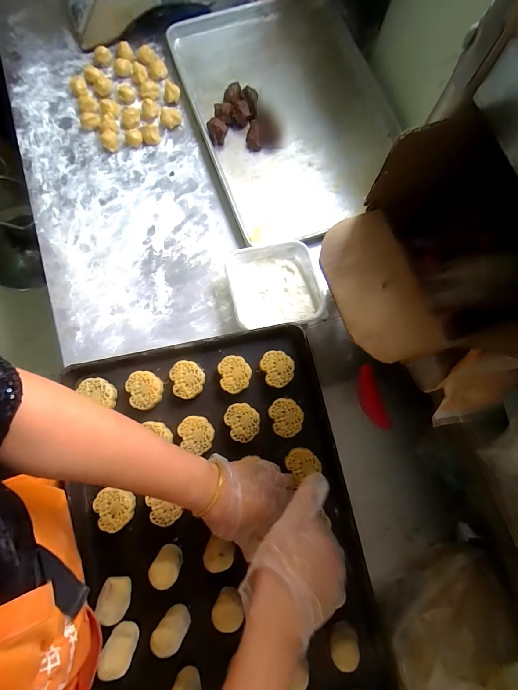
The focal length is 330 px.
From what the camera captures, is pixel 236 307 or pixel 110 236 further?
pixel 110 236

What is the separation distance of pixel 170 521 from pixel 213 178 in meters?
0.643

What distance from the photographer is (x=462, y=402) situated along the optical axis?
0.363 metres

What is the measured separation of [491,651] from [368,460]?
26.9cm

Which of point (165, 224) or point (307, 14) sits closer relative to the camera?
point (165, 224)

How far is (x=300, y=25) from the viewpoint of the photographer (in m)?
0.744

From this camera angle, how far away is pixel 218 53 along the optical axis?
28.71 inches

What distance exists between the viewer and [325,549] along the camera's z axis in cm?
32.7

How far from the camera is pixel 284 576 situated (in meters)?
0.301

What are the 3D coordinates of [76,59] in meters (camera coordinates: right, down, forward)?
(-0.422, -0.661, 0.755)

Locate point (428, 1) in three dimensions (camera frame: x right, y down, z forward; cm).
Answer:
(31.7, -64.3, 60.9)

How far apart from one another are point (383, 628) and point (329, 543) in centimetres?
26.9

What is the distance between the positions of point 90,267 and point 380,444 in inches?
25.21

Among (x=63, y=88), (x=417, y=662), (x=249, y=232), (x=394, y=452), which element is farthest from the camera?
(x=63, y=88)

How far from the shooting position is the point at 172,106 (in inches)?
28.12

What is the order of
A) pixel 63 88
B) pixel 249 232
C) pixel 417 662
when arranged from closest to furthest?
pixel 417 662 → pixel 249 232 → pixel 63 88

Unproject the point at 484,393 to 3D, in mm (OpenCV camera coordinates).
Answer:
(243, 52, 350)

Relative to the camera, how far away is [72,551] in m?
0.403

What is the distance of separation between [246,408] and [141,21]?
2.833 ft

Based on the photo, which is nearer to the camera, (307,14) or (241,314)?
(241,314)

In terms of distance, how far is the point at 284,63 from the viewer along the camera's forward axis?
0.728 m

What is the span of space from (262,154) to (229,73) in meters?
0.193

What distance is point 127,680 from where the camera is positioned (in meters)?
0.434
